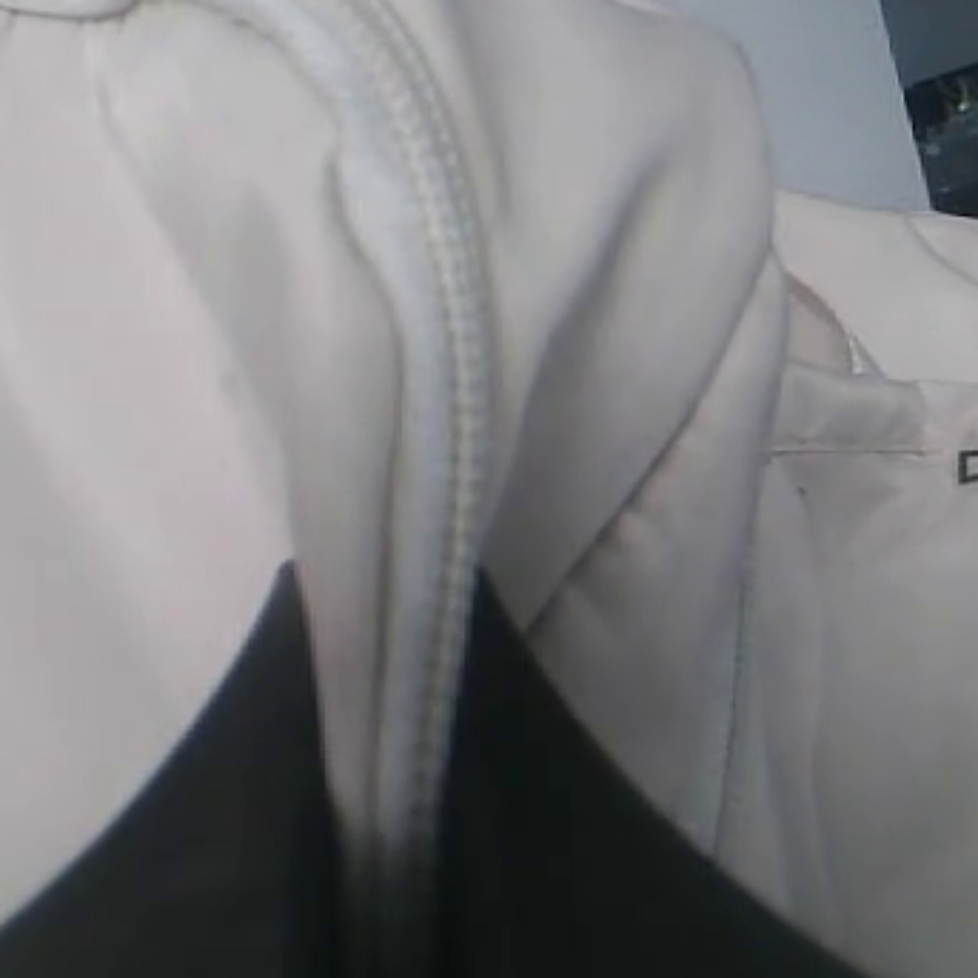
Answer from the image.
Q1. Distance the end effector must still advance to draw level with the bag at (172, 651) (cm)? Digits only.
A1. 7.8

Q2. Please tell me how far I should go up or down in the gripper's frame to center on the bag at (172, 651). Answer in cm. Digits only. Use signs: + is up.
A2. -5.3

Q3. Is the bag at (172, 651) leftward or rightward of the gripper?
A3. left

